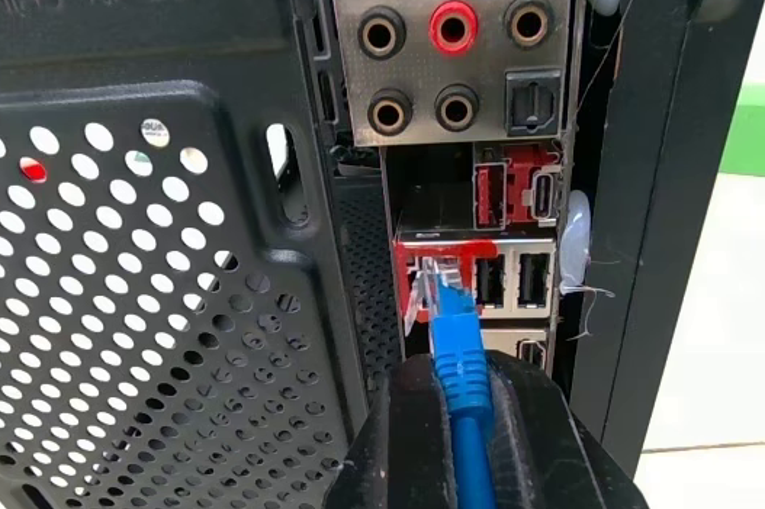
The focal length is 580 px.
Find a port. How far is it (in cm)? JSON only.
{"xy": [532, 263], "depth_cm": 11.8}
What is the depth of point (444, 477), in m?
0.064
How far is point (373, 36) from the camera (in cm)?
9.3
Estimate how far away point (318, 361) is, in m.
0.132
